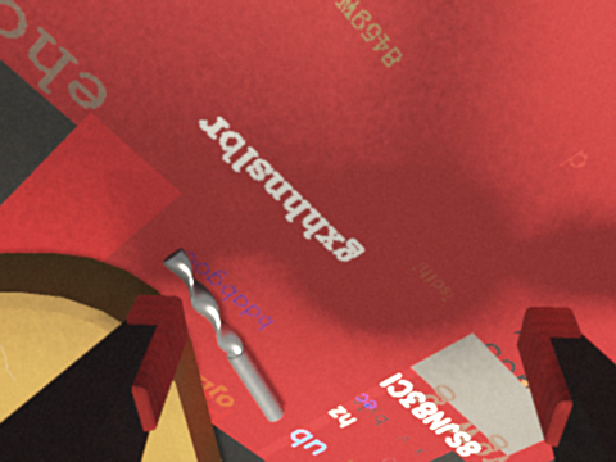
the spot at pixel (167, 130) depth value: 13.5 cm.
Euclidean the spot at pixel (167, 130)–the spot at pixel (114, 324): 5.0 cm.
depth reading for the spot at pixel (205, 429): 18.5 cm.
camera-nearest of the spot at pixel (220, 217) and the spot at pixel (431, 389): The spot at pixel (220, 217).
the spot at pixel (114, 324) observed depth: 14.7 cm.
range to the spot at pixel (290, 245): 15.0 cm.
